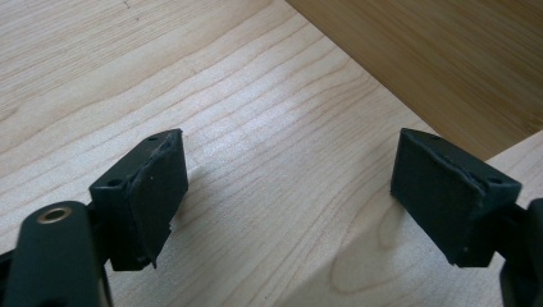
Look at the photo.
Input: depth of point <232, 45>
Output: 0.130 m
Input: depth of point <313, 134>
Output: 0.111 m
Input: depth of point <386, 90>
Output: 0.120 m
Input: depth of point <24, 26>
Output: 0.134 m
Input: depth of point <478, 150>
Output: 0.100 m
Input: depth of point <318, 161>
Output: 0.106 m
